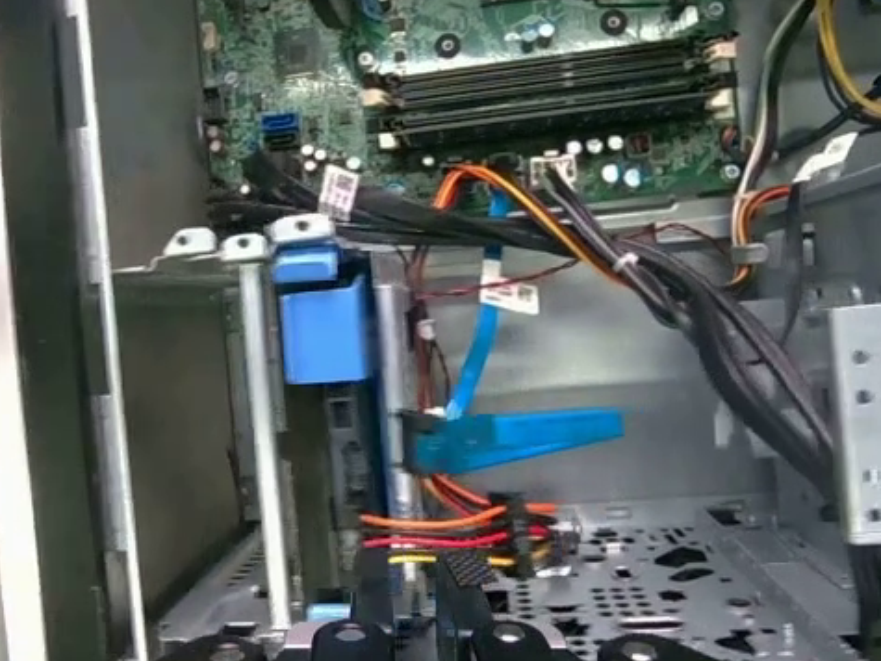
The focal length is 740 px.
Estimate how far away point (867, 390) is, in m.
0.184
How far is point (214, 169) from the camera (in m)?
0.355
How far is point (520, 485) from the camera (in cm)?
35.6
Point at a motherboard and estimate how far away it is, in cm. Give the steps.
Position in the image: (416, 12)
Opposite edges: (201, 25), (735, 25)
Size in the image = 735 − 201 = 534 px
Physical size ≈ 24.5 cm
Depth = focal length × physical size ÷ size in the image = 740 × 24.5 ÷ 534 = 34.0 cm
